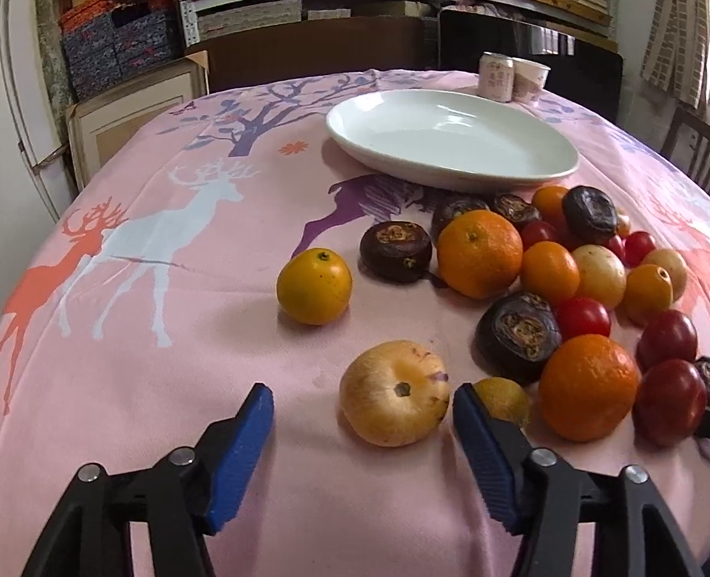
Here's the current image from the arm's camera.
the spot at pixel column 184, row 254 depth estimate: 21.4 cm
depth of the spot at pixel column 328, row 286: 15.4 cm
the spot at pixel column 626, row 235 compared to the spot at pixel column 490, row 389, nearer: the spot at pixel column 490, row 389
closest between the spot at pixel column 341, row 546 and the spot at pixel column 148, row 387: the spot at pixel column 341, row 546
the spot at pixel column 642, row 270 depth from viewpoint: 15.0 cm
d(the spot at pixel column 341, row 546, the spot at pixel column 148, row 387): 11.5 cm
